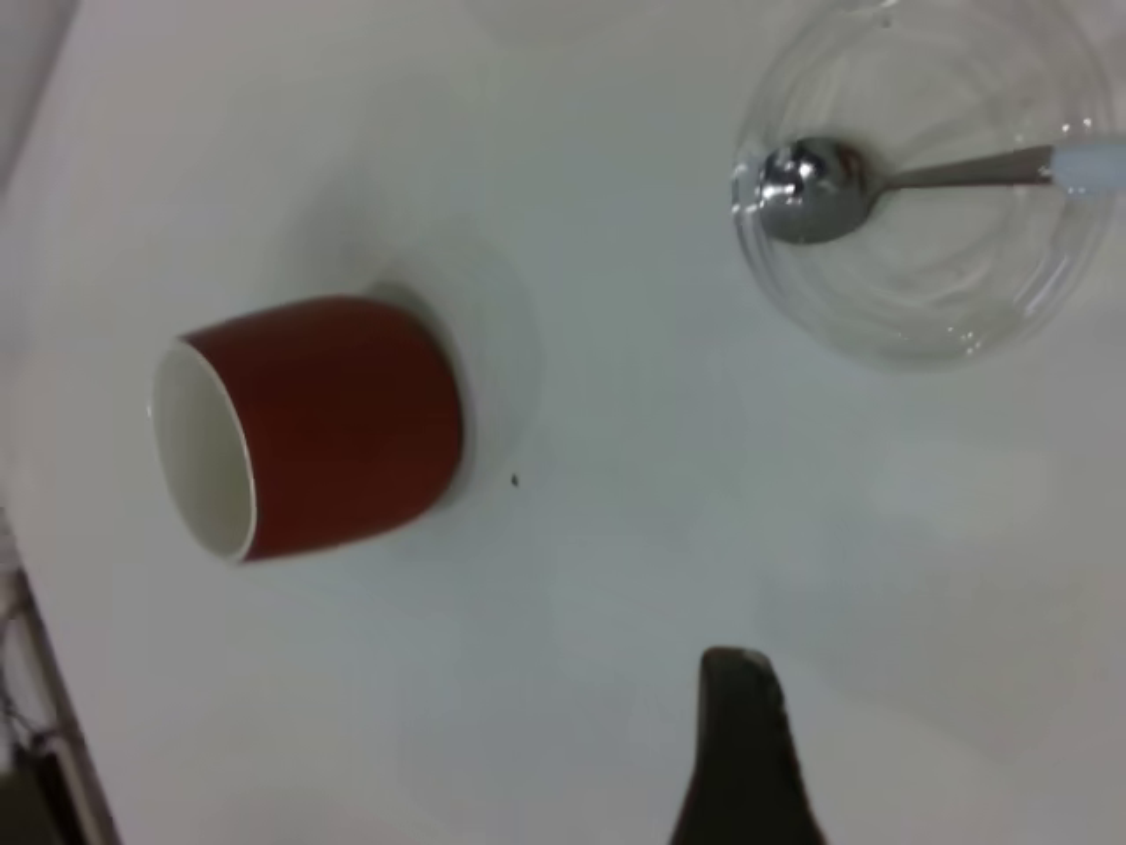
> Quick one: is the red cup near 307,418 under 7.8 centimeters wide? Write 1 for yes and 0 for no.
0
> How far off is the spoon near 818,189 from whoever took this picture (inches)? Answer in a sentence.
The spoon near 818,189 lies at roughly 10.5 inches from the camera.
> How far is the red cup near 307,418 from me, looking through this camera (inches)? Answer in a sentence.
Looking through the camera, the red cup near 307,418 is about 14.0 inches away.
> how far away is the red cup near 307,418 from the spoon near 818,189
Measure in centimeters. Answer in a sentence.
A string stretched from the spoon near 818,189 to the red cup near 307,418 would measure 18.2 centimeters.
